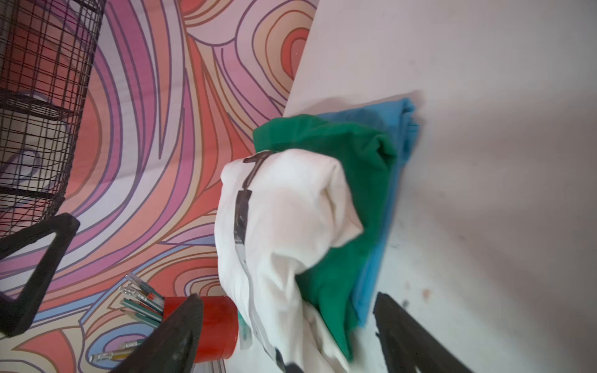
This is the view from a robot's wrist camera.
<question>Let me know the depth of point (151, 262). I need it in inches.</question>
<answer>16.1</answer>
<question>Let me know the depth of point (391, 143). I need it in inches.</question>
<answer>6.4</answer>
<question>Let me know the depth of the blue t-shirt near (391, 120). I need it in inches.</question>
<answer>6.8</answer>
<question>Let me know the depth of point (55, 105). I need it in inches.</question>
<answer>11.5</answer>
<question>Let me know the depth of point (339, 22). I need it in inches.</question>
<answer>11.9</answer>
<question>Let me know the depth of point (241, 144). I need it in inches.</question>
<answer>17.2</answer>
